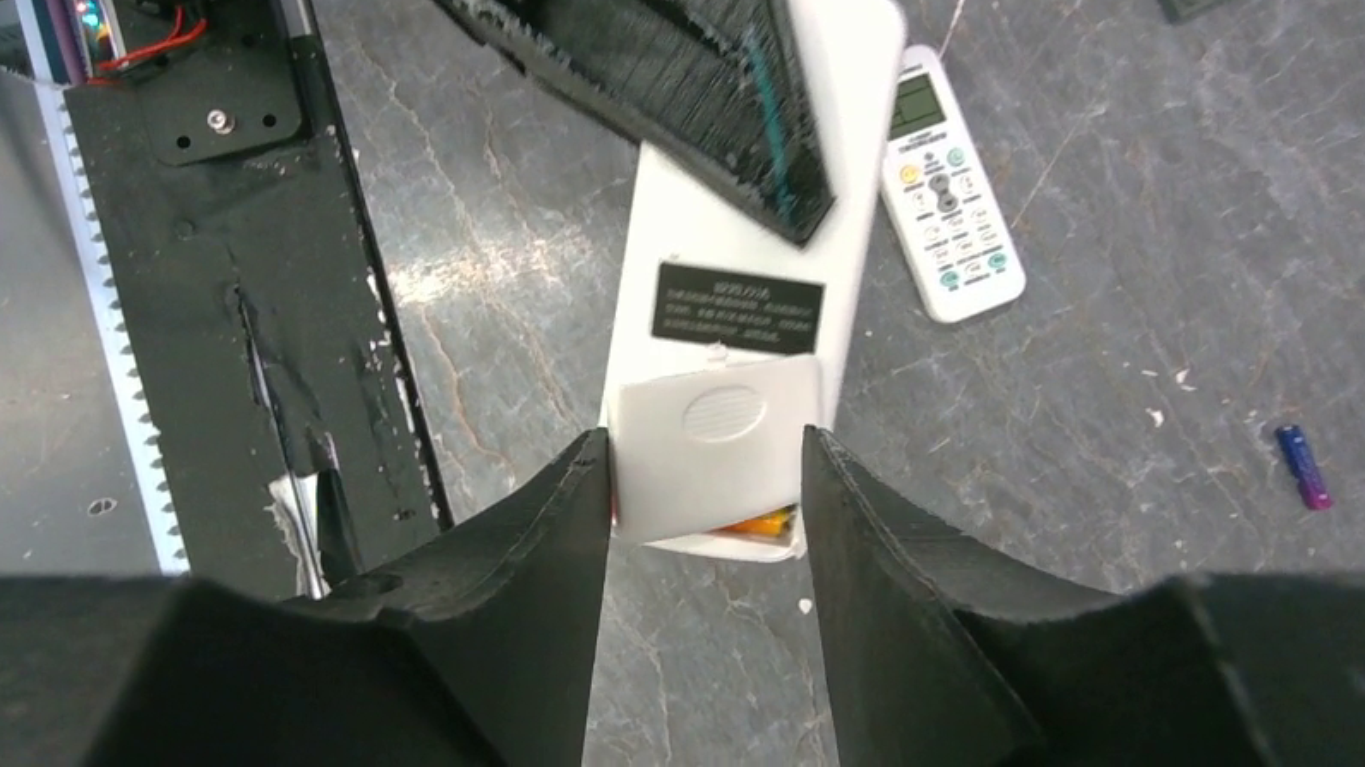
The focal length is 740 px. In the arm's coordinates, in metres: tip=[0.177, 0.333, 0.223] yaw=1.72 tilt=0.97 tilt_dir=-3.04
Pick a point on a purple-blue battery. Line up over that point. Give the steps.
Purple-blue battery: pixel (1290, 433)
Spot straight below the gripper: (704, 441)
Error right in the image ≈ 0.312 m
Error up in the image ≈ -0.005 m
Image right, in the arm's axes = (cos(yaw), sin(yaw)) = (cos(1.72), sin(1.72)) = (-0.149, 0.989)
Image up, in the arm's axes = (-sin(yaw), cos(yaw)) = (-0.989, -0.149)
Move = error right × image right + error up × image up = 0.312 × (-0.149, 0.989) + (-0.005) × (-0.989, -0.149) = (-0.042, 0.309) m
Target = tip + move = (0.177, 0.333) + (-0.042, 0.309) = (0.135, 0.642) m
Length of the move = √((-0.042)² + 0.309²) = 0.312 m
Already lined up (within 0.02 m)? 0.312 ≥ 0.02, so no
